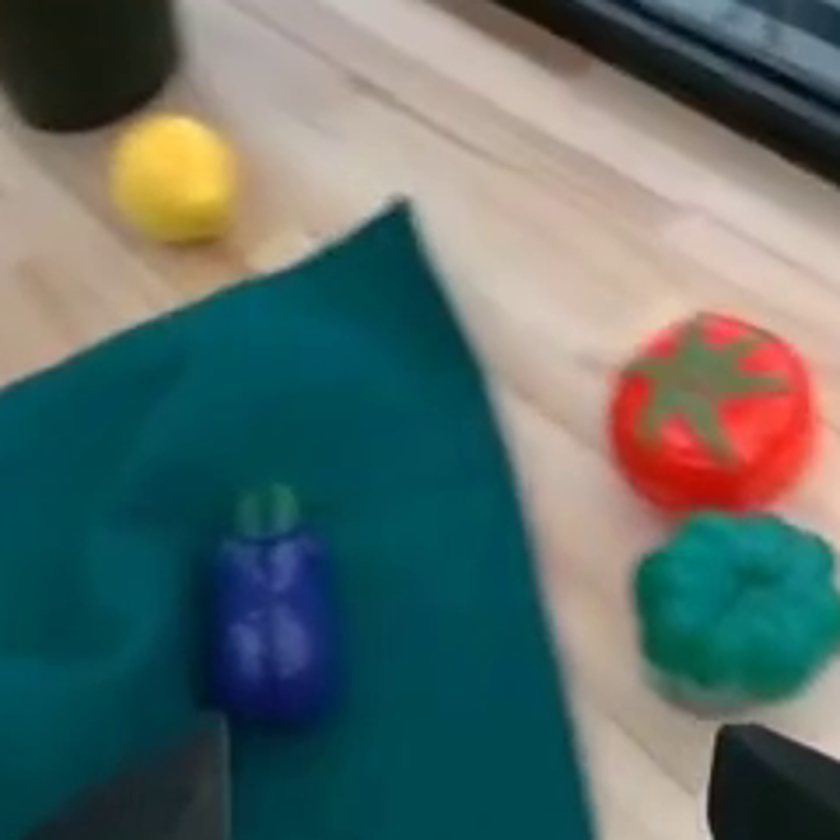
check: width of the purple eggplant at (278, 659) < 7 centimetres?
yes
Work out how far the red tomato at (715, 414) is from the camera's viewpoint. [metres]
0.290 metres
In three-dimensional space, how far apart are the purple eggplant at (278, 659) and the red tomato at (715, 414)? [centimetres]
12.8 centimetres
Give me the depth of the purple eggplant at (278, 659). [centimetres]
29.3 centimetres
